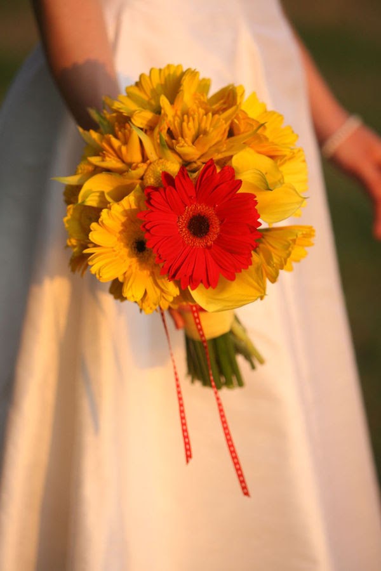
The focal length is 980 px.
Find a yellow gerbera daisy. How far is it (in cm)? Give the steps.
Location: (129, 256)
Endpoints: (107, 208), (152, 311)
Span in the image = √((152 − 107)² + (311 − 208)²) = 112 px
Actual span ≈ 8.6 cm
Depth = focal length × actual span / span in the image = 980 × 8.6 / 112 = 75.2 cm
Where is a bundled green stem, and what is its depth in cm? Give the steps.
Location: (221, 357)
Endpoints: (188, 370), (253, 345)
Span in the image = √((253 − 188)² + (370 − 345)²) = 70 px
Actual span ≈ 6.4 cm
Depth = focal length × actual span / span in the image = 980 × 6.4 / 70 = 89.6 cm
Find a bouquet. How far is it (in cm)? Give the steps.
Location: (188, 214)
Endpoints: (166, 68), (245, 493)
Span in the image = √((245 − 166)² + (493 − 68)²) = 432 px
Actual span ≈ 33.6 cm
Depth = focal length × actual span / span in the image = 980 × 33.6 / 432 = 76.2 cm
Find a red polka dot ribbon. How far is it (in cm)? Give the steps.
Location: (221, 406)
Endpoints: (192, 305), (247, 495)
Span in the image = √((247 − 192)² + (495 − 305)²) = 198 px
Actual span ≈ 17.3 cm
Depth = focal length × actual span / span in the image = 980 × 17.3 / 198 = 85.6 cm
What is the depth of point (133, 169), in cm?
76.6
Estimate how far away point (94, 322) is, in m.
0.878
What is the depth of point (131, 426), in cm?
88.3
